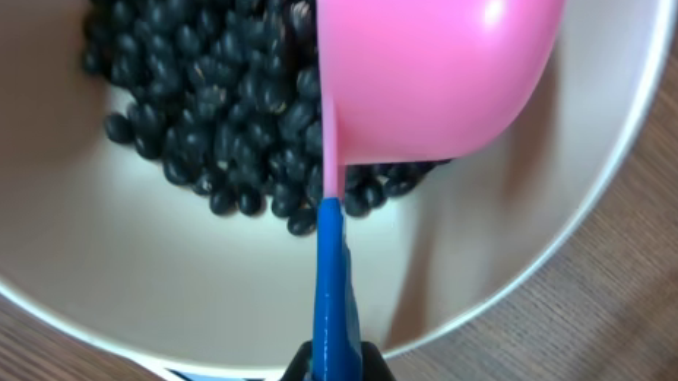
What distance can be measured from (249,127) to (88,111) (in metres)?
0.053

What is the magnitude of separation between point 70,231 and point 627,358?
25.0cm

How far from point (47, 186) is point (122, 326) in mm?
48

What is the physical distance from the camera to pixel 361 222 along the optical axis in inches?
6.21

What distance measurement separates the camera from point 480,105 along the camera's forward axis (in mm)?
91

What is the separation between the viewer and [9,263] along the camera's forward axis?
11.2cm

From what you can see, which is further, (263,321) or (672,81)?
(672,81)

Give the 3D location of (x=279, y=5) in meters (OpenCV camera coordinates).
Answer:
(-0.017, -0.052, 0.133)

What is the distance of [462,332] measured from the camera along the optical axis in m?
0.225

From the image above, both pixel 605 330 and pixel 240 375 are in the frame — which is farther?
pixel 605 330

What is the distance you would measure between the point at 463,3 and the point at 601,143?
0.048m

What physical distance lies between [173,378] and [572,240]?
190 millimetres

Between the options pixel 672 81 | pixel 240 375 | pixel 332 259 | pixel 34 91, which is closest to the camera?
pixel 332 259

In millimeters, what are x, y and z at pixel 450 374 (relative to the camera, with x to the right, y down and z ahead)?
(55, 90, 230)

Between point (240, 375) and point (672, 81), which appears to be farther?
point (672, 81)

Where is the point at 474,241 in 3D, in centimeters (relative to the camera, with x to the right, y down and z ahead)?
(3.6, 1.4, 12.6)

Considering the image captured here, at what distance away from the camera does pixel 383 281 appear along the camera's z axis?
138 millimetres

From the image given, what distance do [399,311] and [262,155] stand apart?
0.204 ft

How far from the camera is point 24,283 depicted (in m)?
0.111

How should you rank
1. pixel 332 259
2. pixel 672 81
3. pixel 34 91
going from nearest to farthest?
pixel 332 259 → pixel 34 91 → pixel 672 81

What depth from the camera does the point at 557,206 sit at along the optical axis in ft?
0.359

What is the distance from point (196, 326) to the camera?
12.5 cm

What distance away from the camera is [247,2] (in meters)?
0.132
